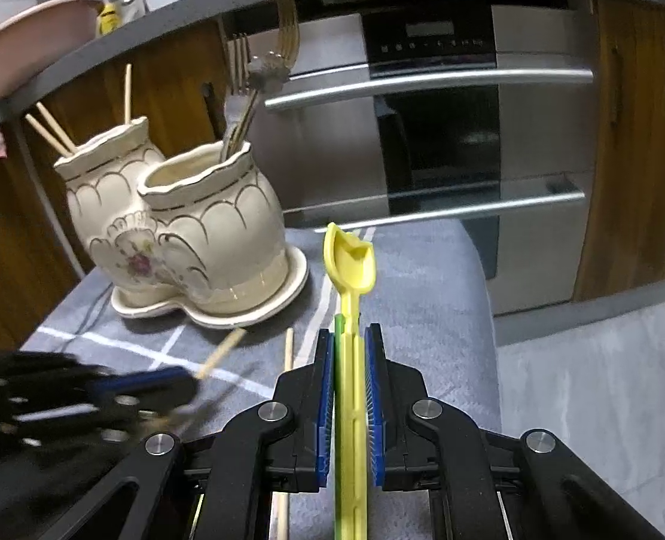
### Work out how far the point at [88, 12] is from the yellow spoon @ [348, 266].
about 73.6 centimeters

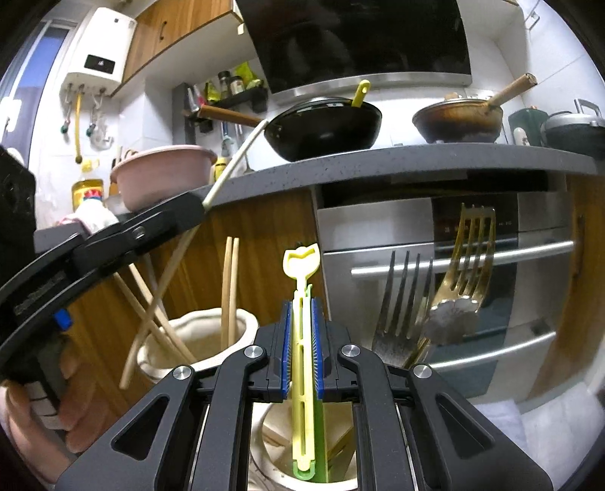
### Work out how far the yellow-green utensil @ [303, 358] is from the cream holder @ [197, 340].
about 9.9 centimeters

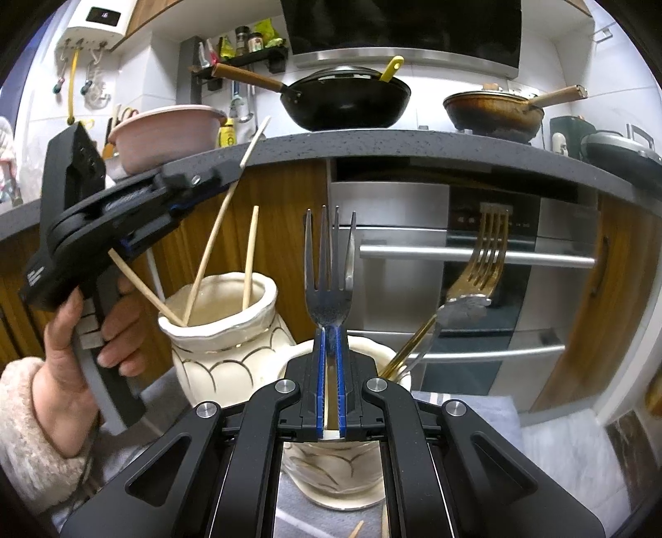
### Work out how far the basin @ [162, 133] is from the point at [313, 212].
about 36.3 centimeters

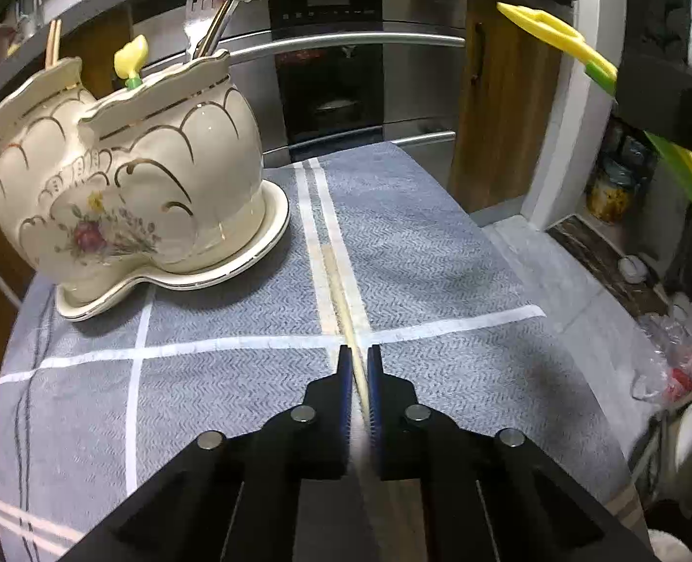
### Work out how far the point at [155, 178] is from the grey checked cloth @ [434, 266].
about 14.3 centimeters

